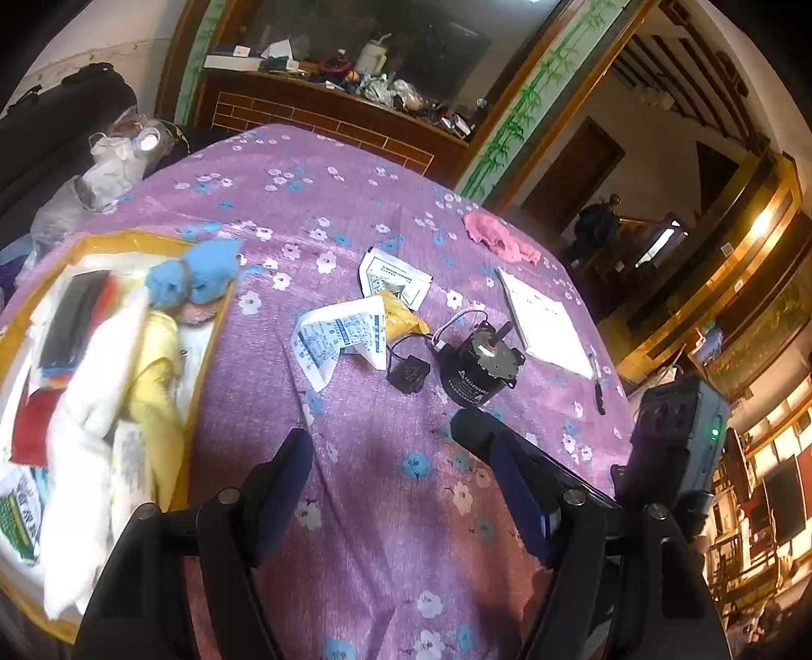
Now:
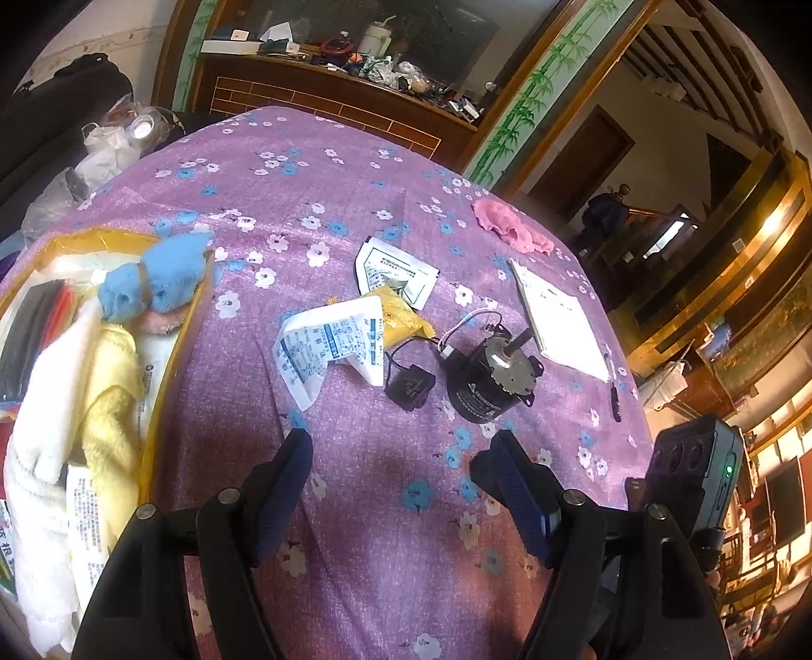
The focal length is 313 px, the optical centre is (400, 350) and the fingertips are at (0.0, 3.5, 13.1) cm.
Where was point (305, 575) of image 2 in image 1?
[321, 528]
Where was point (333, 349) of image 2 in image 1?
[344, 337]
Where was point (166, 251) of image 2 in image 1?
[204, 251]
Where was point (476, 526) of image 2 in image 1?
[468, 495]
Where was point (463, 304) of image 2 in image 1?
[453, 307]
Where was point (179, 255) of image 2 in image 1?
[215, 255]
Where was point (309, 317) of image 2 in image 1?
[322, 313]
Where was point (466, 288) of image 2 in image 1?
[457, 292]
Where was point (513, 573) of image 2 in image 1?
[505, 540]
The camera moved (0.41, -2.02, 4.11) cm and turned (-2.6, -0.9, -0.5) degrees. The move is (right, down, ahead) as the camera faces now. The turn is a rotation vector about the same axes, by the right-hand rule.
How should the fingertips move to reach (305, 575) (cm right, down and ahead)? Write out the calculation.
Same point in image 1: (321, 528)
Lens distortion: too large to triangulate
Depth ≈ 13.9 cm
Right of the camera ≈ -5.4 cm
Down from the camera ≈ 12.9 cm
Offset = (right, down, depth) - fingertips = (-5.4, 12.9, 13.9) - (0.0, 3.5, 13.1) = (-5.4, 9.4, 0.8) cm
Between the fingers? no
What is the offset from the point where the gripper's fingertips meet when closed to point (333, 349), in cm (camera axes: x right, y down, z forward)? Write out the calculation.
Same point in image 1: (344, 337)
Lens distortion: small
Corrected for the turn = (344, 337) rotated by (2.6, 0.9, 0.5) degrees = (349, 322)
Parallax in y = 322 - 349 = -27 px
Pixels from centre = 322 - 350 = -28 px
Depth = (focal length × move down - pixels from centre × move ahead) / parallax = (313 × (-2.02) - (-28) × 4.11) / (-27) = (-632.26 - (-115.08)) / (-27) = -517.18 / (-27) = 19.2 cm
Right of the camera = (x - centre x) × depth / focal length = (333 - 400) × 19.2 / 313 = -4.1 cm
Down from the camera = (y - centre y) × depth / focal length = (349 - 350) × 19.2 / 313 = -0.1 cm
Offset = (right, down, depth) - fingertips = (-4.1, -0.1, 19.2) - (0.0, 3.5, 13.1) = (-4.1, -3.6, 6.1) cm
Between the fingers? no
